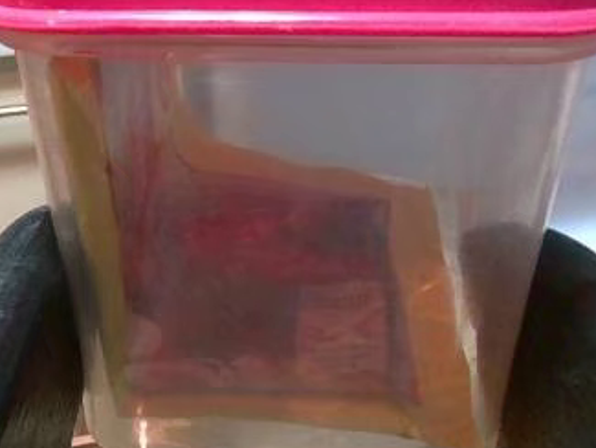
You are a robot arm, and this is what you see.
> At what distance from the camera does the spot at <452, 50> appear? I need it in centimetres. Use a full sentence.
The distance from the camera to the spot at <452, 50> is 6.2 centimetres.
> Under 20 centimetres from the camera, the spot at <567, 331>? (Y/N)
Y
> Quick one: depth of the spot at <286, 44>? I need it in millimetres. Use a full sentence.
The spot at <286, 44> lies at roughly 62 millimetres from the camera.
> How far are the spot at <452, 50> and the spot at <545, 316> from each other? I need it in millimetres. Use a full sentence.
The vector from the spot at <452, 50> to the spot at <545, 316> has a length of 35 millimetres.
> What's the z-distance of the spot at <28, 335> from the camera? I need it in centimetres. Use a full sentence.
The spot at <28, 335> appears at a camera distance of 7.0 centimetres.
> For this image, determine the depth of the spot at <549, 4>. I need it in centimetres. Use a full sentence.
The estimated depth of the spot at <549, 4> from the camera is 6.1 centimetres.
